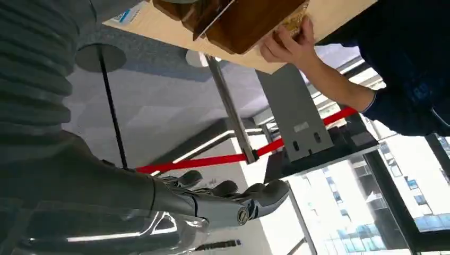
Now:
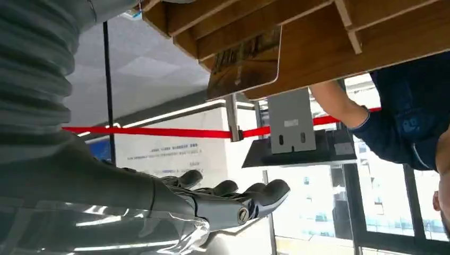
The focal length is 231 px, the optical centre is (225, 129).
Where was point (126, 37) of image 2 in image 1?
[128, 90]
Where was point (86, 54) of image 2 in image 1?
[94, 114]
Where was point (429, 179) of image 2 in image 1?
out of view
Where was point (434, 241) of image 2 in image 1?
out of view
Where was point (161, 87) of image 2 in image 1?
[169, 132]
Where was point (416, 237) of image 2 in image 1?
out of view
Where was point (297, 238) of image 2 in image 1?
out of view
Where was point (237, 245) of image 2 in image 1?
out of view
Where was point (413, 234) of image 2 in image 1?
out of view
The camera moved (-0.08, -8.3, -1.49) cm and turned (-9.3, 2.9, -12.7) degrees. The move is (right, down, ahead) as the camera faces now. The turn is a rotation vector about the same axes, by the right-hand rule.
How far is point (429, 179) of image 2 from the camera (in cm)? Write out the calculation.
Same point in image 1: out of view, so can't triangulate
Depth by eye ≈ 273.2 cm
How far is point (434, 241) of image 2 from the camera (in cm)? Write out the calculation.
Same point in image 1: out of view, so can't triangulate
Depth by eye ≈ 271.1 cm
